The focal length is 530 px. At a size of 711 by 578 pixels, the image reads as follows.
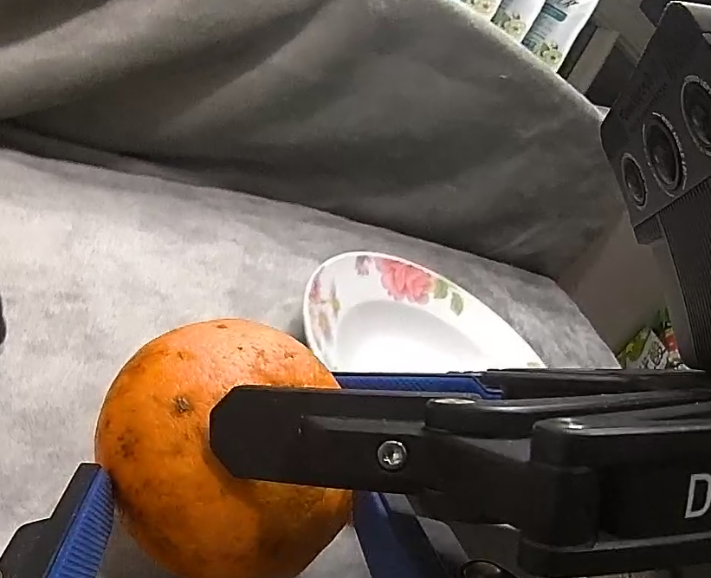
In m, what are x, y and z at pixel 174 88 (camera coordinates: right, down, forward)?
(-0.104, -0.124, 0.294)

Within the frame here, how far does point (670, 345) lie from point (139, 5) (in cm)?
87.1

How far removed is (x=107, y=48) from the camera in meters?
0.25

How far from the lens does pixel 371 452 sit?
0.09 m

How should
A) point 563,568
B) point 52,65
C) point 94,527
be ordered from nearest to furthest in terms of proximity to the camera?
point 563,568, point 94,527, point 52,65

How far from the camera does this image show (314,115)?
0.34m

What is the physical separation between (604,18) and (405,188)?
1.34 m

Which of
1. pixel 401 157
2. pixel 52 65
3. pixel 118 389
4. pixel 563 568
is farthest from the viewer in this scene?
pixel 401 157

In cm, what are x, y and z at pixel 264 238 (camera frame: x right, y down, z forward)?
(-5.6, -3.1, 32.6)

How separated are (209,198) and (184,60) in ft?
0.30

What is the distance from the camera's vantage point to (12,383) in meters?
0.16

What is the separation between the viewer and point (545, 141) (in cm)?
46.1

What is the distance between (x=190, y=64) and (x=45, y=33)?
8.8cm

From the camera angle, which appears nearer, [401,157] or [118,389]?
[118,389]

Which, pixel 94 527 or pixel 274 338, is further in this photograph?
pixel 274 338

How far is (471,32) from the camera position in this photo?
36.1 centimetres

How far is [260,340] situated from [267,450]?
38 mm

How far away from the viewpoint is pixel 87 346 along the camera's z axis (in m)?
0.19

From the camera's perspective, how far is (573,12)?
1.900 feet

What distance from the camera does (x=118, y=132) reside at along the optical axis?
0.30m

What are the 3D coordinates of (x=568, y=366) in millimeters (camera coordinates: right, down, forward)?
(189, 62, 437)

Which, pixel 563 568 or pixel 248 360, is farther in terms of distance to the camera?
pixel 248 360

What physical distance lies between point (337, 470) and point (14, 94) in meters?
0.27
